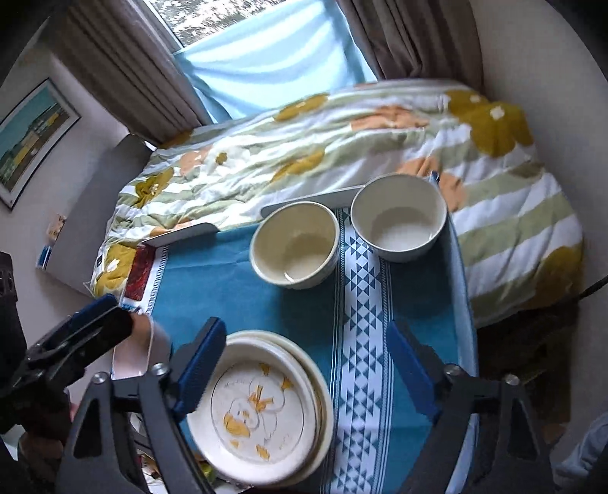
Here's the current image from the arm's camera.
I want to know how far pixel (263,162) is from the camera. (Unit: inches) Round it. Leave out the unit. -> 31
checking depth order, pixel (258,395) or the smaller bowl at (398,219) nearer the camera? If it isn't there, say "missing". -> pixel (258,395)
Distance between the plates at (262,410) and pixel (313,89) please
(Unit: inches) Round it. Leave out the unit. If it isn't there, say "missing". -> 57
